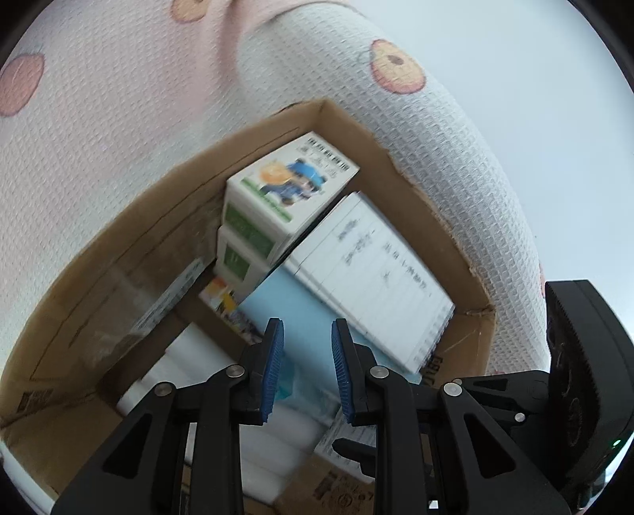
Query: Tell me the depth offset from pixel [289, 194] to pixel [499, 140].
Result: It's 7.0cm farther away.
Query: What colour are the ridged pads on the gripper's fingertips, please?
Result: Blue
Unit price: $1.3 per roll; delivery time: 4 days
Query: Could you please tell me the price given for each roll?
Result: The price is $1.3 per roll.
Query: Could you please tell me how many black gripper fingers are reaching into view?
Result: There are two gripper fingers.
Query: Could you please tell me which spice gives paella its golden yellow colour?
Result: Saffron
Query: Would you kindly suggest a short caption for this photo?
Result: Gripper above an open carton of packages
